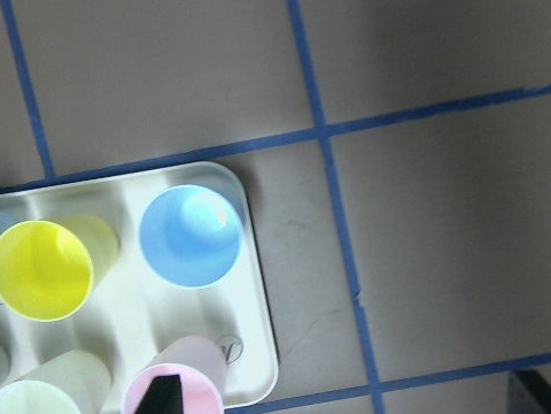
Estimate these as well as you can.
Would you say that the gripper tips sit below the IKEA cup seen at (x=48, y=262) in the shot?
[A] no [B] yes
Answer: B
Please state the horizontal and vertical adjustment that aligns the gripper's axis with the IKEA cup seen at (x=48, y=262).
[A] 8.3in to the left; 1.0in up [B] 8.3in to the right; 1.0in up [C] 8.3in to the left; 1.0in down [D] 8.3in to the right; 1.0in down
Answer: C
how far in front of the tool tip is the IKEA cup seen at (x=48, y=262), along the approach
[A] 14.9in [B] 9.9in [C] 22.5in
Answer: B
